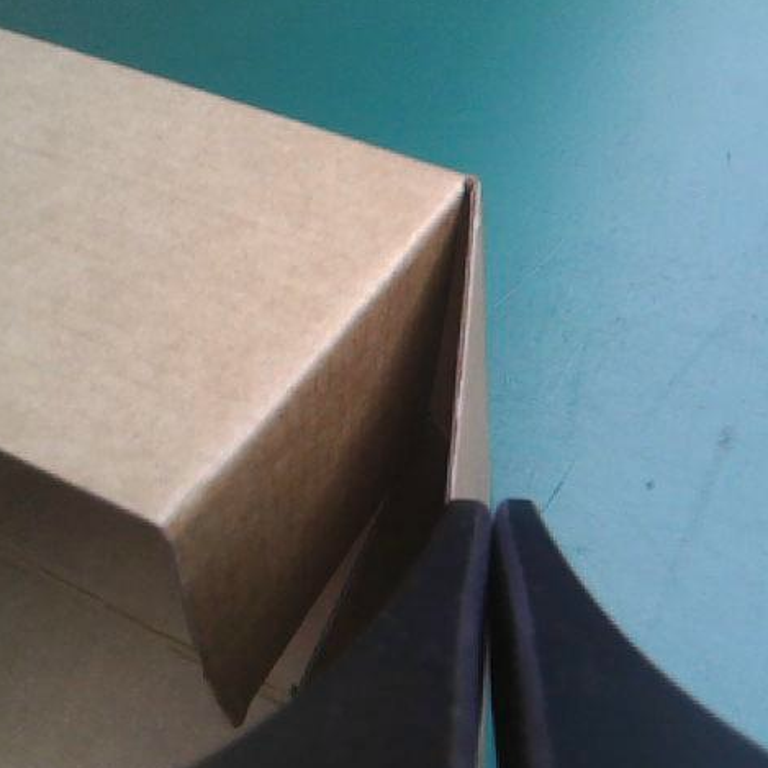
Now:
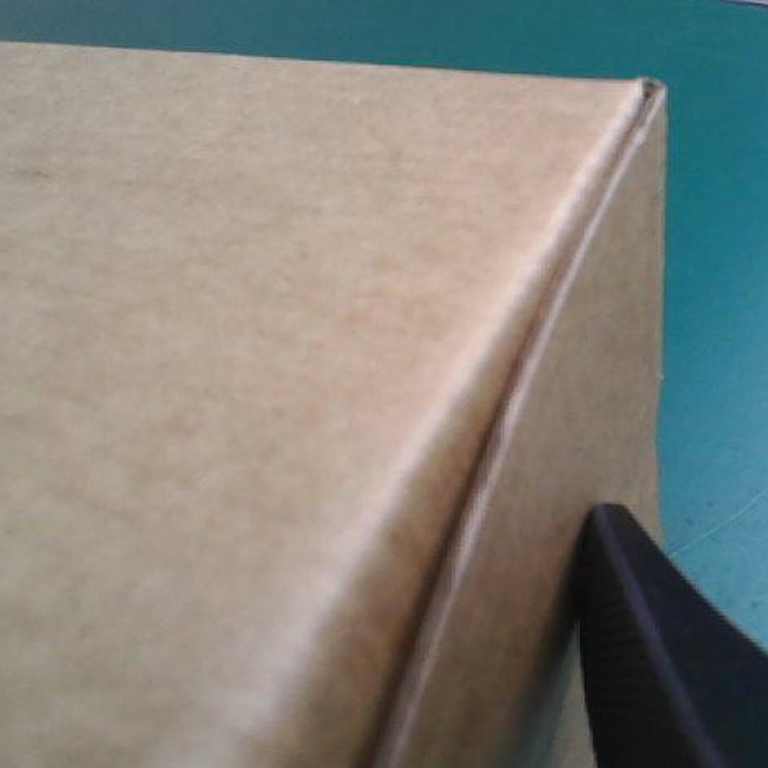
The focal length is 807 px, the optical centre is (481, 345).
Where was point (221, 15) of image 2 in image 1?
out of view
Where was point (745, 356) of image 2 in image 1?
[539, 162]
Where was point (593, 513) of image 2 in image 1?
on the gripper
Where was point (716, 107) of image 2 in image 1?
out of view
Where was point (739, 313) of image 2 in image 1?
[530, 131]
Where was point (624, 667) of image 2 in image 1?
on the gripper
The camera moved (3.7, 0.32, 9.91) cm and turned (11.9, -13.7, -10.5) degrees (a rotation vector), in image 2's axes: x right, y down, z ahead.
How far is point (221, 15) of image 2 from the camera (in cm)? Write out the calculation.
Match in image 1: out of view, so can't triangulate
Estimated depth: about 54.6 cm
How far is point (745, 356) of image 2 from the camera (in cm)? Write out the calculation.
Match in image 1: (539, 162)
Lens distortion: small
Without the rotation = (539, 162) rotated by (-11.9, 13.7, 10.5) degrees = (754, 360)
Shift in x = 754 - 745 = 9 px, too small to triangulate
Estimated depth: about 28.9 cm
